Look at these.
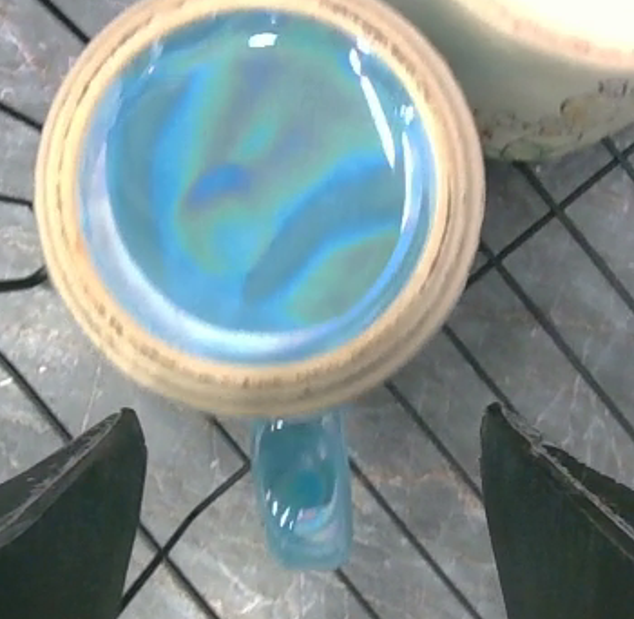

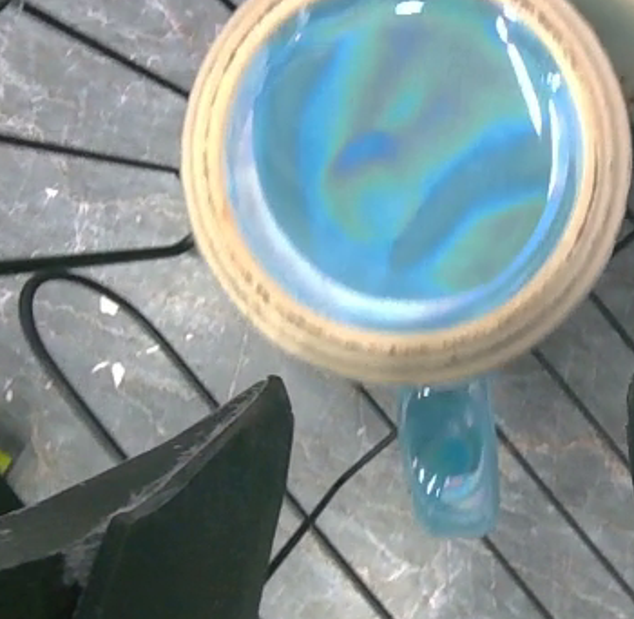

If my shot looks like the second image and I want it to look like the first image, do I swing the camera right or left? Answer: right
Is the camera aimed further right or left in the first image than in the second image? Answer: right
